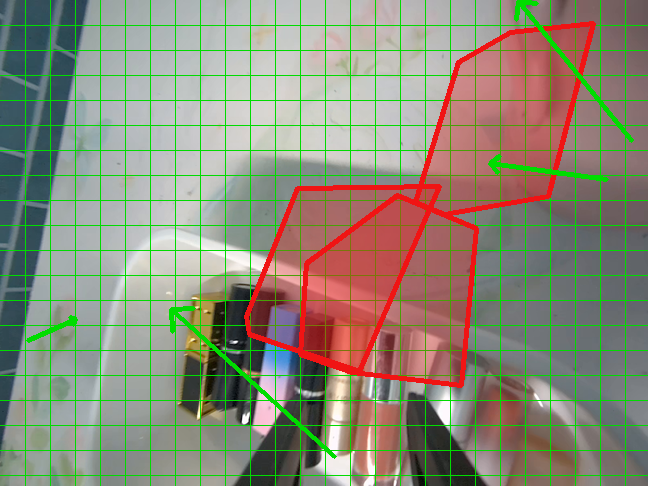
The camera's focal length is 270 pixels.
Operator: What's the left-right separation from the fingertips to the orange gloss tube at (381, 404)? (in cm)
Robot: 1.5 centimeters right
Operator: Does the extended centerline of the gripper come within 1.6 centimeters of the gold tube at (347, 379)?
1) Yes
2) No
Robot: 2
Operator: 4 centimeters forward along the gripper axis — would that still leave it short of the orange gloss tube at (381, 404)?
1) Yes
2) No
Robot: 2
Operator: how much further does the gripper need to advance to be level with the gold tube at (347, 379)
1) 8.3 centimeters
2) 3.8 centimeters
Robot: 2
